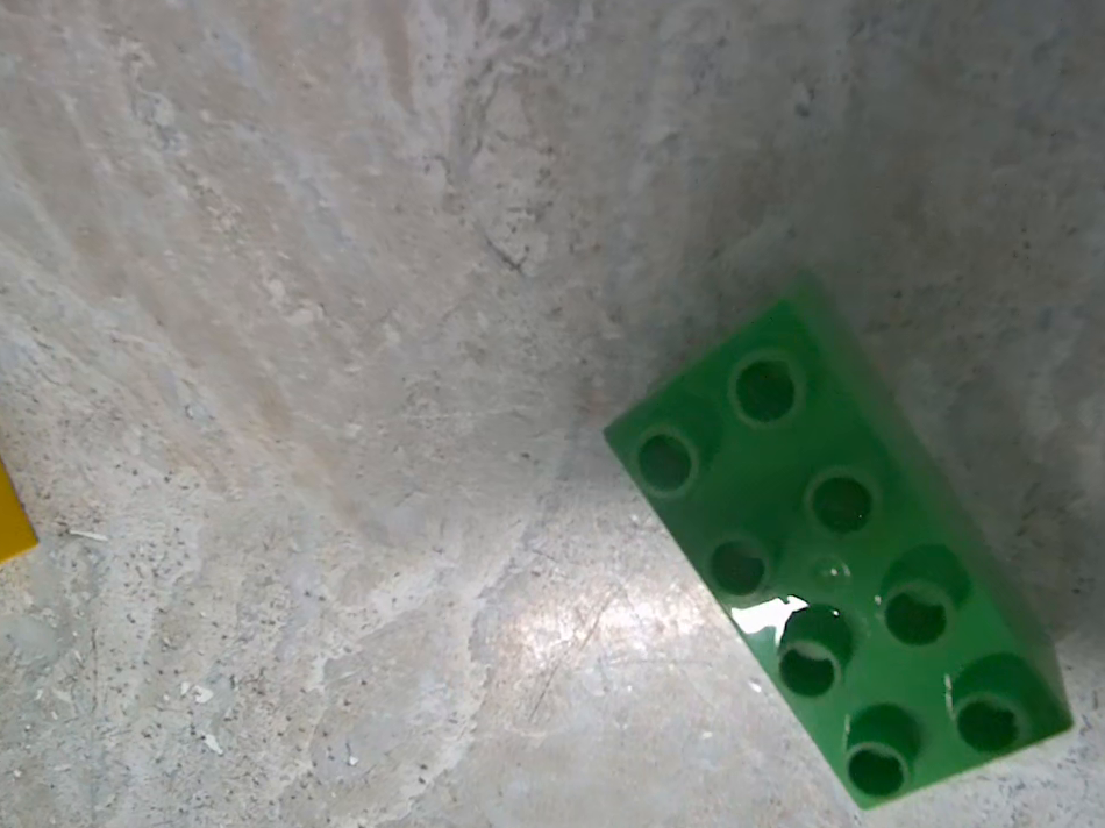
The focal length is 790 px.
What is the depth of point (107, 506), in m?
0.173
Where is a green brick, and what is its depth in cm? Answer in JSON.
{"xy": [777, 462], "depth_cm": 10.2}
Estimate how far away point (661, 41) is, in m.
0.112
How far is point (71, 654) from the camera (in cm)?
19.1
